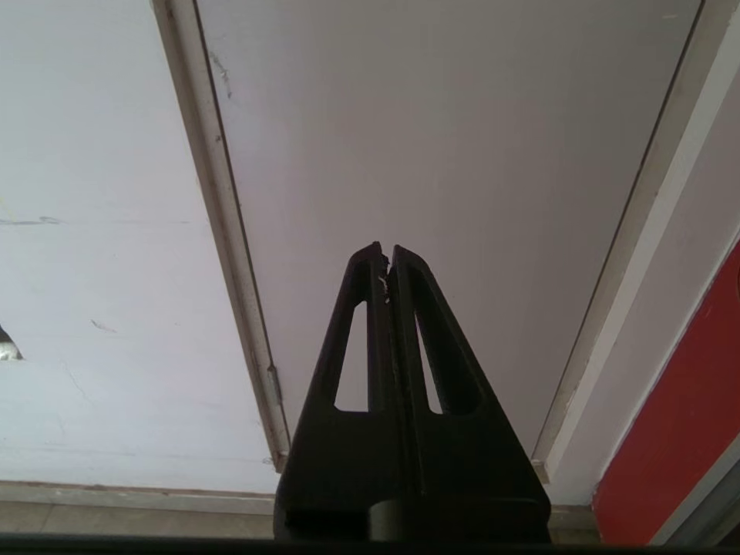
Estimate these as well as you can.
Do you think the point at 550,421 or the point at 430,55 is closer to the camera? point at 430,55
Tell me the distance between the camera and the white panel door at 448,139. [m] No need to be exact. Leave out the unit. 0.61
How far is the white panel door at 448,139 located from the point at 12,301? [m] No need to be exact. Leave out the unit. 0.70
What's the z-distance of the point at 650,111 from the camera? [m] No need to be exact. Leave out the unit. 0.58
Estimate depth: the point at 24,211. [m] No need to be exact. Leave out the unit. 0.64
